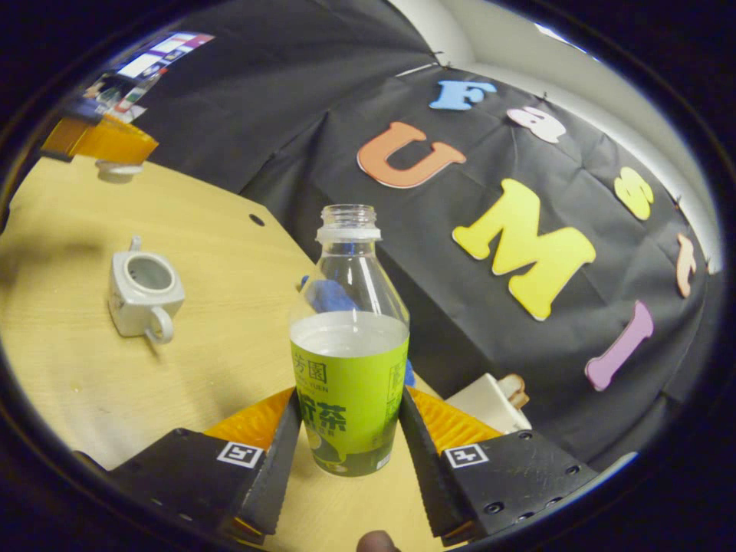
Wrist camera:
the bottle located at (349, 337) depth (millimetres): 102
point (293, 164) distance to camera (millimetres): 829
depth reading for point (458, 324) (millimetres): 575
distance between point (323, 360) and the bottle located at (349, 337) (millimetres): 17
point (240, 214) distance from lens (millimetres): 627
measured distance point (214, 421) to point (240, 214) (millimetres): 640
